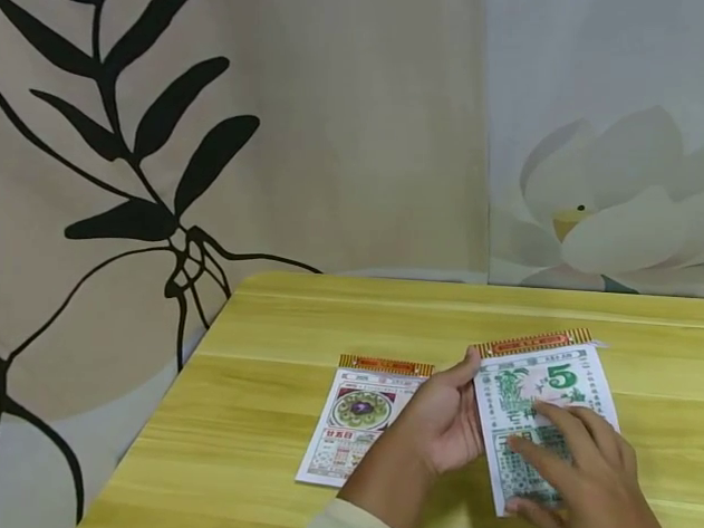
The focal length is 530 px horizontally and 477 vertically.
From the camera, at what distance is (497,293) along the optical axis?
80.2 cm

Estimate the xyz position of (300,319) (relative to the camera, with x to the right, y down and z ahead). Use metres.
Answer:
(-0.072, 0.089, 0.802)

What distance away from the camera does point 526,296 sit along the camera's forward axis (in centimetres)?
79.0

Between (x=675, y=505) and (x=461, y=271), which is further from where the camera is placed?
(x=461, y=271)

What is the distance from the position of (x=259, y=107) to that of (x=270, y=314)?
327 millimetres

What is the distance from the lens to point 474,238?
750 mm

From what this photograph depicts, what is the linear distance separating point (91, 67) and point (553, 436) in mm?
604

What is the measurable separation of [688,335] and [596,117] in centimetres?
36.4

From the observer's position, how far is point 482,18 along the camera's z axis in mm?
523

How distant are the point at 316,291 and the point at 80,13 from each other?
48.1 centimetres

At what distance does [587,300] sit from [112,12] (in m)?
0.711

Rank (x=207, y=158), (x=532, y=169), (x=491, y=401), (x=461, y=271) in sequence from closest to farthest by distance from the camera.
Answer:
(x=491, y=401) < (x=532, y=169) < (x=207, y=158) < (x=461, y=271)

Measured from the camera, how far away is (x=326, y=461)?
604 millimetres

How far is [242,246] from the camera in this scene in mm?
857

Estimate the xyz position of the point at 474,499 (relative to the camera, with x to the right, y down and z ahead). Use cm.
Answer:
(12.9, 27.2, 55.5)

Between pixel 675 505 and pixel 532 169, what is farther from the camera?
pixel 532 169

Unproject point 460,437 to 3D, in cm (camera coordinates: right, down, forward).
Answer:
(10.1, 17.7, 48.9)

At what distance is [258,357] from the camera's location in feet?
2.481

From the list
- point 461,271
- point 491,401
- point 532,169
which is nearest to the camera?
point 491,401

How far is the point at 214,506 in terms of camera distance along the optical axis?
1.946ft

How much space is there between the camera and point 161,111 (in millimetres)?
641

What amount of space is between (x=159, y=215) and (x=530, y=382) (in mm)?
489

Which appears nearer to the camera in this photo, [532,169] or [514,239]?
[532,169]
